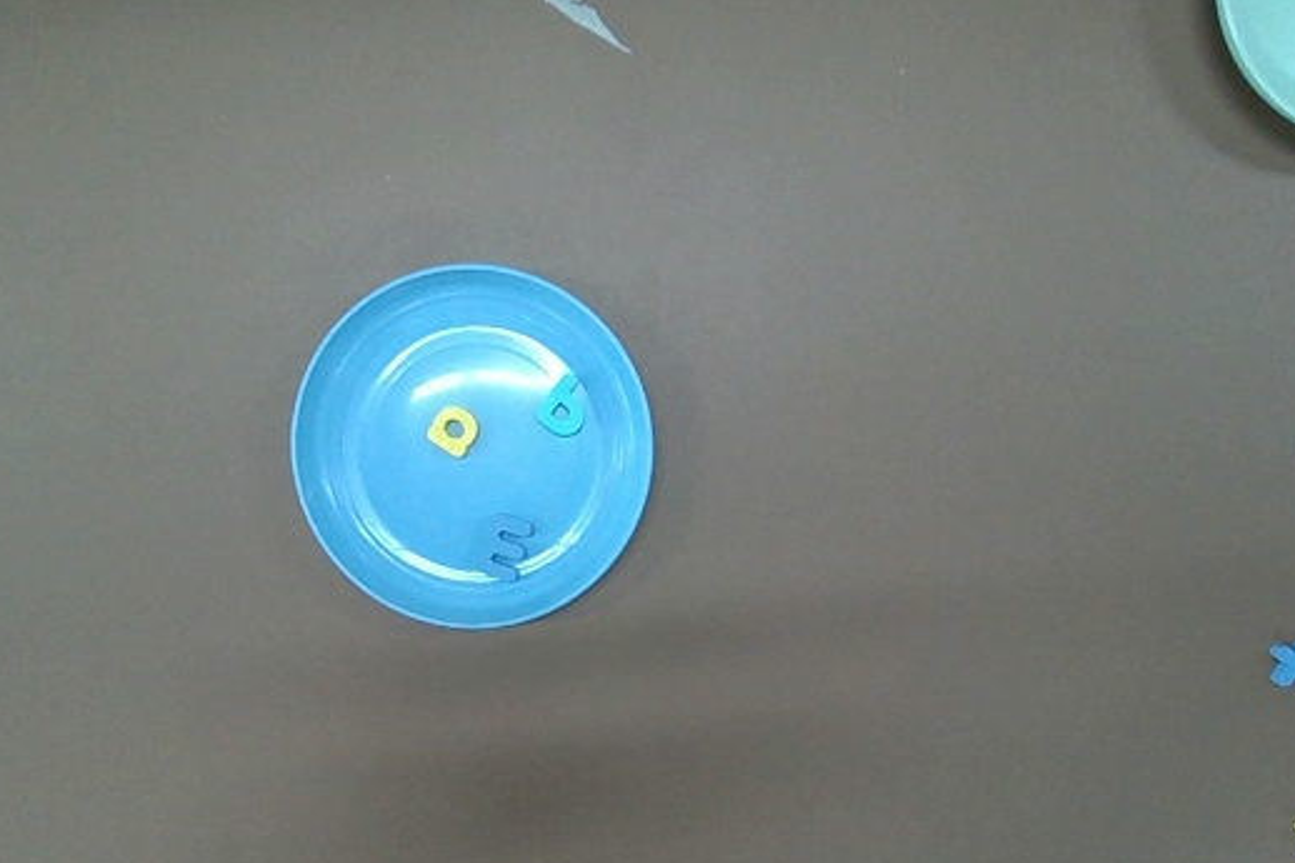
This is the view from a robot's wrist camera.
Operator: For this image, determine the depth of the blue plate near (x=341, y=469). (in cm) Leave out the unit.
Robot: 54.1
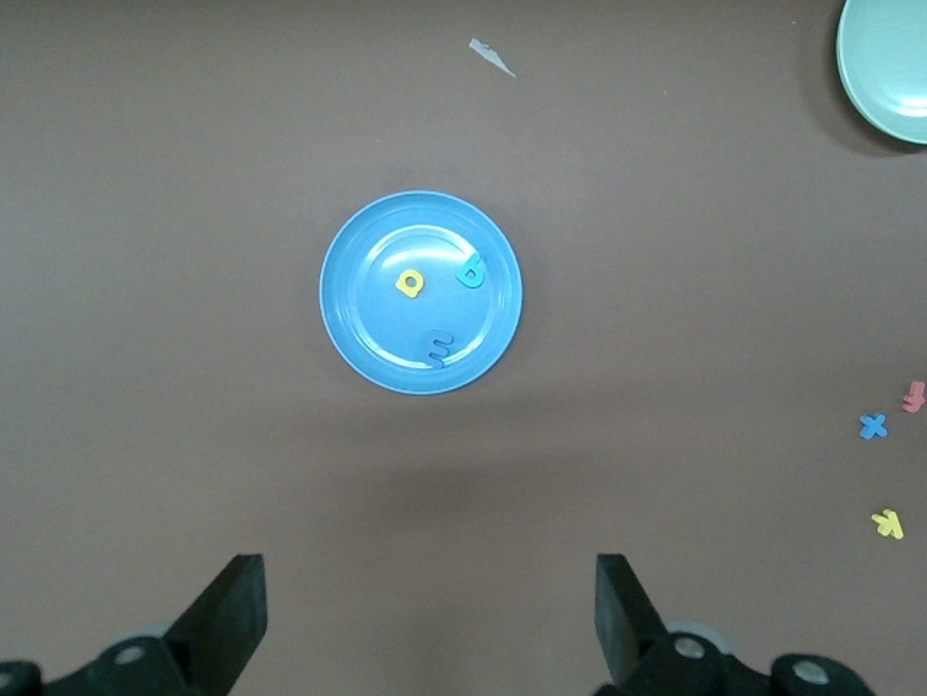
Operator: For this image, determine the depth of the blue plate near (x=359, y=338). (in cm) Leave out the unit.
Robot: 56.4
